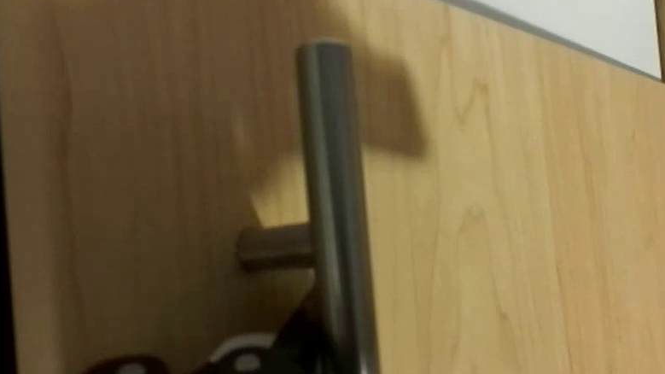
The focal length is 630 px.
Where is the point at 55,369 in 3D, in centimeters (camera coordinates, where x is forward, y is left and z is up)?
(12.4, 5.2, -3.5)

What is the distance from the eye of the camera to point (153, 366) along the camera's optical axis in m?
0.107

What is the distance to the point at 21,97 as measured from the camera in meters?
0.130

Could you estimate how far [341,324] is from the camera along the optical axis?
0.122 metres

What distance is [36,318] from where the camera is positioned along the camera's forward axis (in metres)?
0.125

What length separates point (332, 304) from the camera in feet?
0.408

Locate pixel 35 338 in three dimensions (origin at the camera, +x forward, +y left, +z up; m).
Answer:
(0.124, 0.056, -0.029)

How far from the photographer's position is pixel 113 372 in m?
0.108

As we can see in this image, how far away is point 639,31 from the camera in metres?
0.378

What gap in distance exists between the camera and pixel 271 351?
4.41 inches

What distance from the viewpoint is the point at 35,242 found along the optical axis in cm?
12.7
